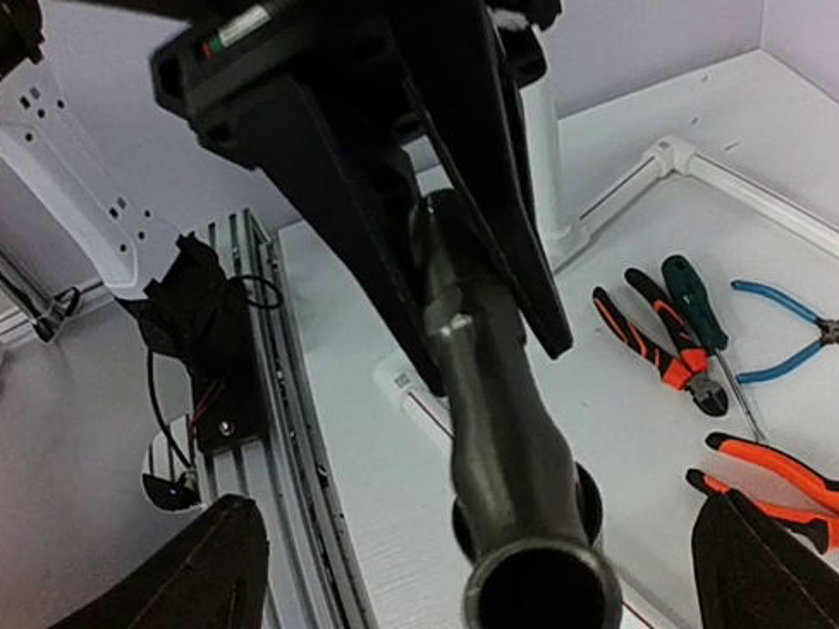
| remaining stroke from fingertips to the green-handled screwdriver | 36 cm |
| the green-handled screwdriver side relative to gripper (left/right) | Right |
